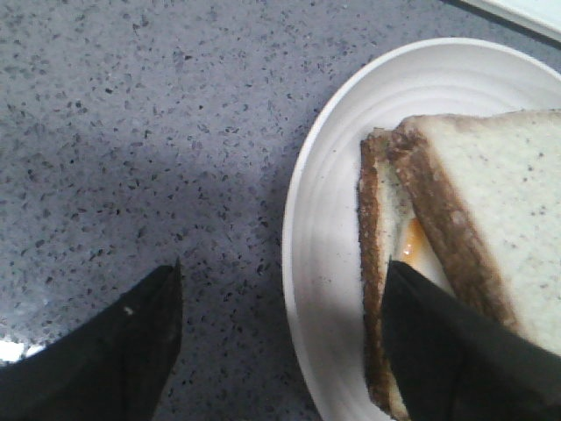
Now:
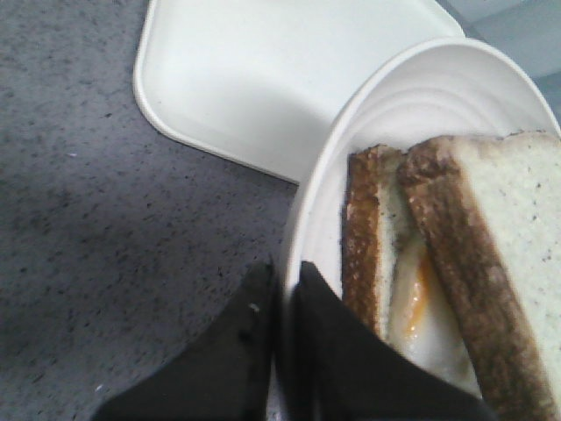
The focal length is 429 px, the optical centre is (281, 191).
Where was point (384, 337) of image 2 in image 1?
out of view
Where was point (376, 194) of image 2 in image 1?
moved
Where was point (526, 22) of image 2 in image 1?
out of view
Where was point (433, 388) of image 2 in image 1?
on the gripper
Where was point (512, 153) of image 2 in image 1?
moved
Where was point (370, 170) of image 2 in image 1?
moved
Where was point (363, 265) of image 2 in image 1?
moved
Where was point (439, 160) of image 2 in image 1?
moved
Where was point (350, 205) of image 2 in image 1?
moved
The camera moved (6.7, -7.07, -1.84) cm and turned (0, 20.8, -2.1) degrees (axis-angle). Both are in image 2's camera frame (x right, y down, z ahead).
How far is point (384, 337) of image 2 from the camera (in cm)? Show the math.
Same point in image 1: out of view, so can't triangulate
Depth by eye ≈ 15.8 cm
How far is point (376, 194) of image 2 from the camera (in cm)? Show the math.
Same point in image 1: it moved, so can't triangulate
Depth by eye ≈ 16.4 cm
